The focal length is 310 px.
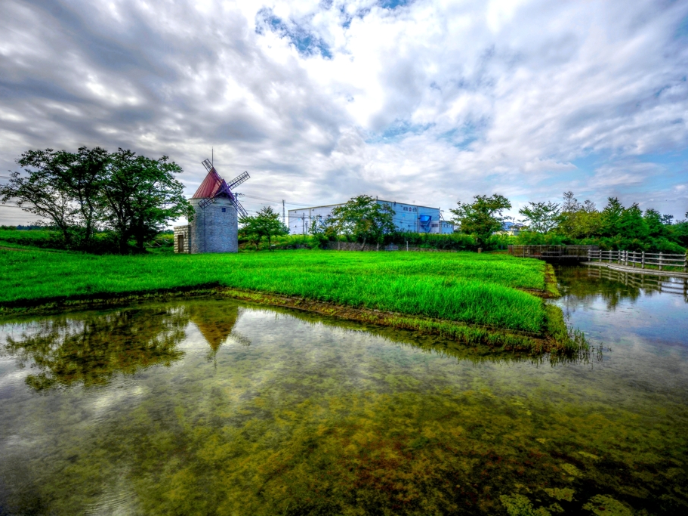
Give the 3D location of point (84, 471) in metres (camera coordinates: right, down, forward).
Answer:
(-1.86, 1.53, 2.22)

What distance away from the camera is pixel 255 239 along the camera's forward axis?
34.5 metres

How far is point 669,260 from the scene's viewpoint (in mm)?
16634

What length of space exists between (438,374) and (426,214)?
51.7 metres

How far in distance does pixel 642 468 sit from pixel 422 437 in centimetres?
156

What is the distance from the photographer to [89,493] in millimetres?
2021

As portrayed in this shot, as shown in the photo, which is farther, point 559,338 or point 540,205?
point 540,205

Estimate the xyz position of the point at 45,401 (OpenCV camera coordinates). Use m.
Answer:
(-3.08, 1.48, 3.20)

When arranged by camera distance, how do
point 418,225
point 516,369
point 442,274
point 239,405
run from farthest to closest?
point 418,225 → point 442,274 → point 516,369 → point 239,405

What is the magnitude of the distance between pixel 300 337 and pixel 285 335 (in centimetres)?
33

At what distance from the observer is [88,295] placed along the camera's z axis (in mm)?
8419

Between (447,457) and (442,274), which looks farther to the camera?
(442,274)

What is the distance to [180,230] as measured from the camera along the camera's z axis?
3044 cm

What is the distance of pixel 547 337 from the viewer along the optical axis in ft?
17.4

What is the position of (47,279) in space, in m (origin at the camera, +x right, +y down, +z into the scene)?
(-9.37, 0.69, 9.79)

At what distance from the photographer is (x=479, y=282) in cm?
859

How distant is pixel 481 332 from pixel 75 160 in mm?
28439

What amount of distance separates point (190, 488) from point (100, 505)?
508mm

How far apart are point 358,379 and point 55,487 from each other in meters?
2.73

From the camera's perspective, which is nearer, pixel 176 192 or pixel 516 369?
pixel 516 369

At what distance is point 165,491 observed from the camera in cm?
204

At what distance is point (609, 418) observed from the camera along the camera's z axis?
2920 mm

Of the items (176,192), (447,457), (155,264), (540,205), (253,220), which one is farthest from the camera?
(540,205)
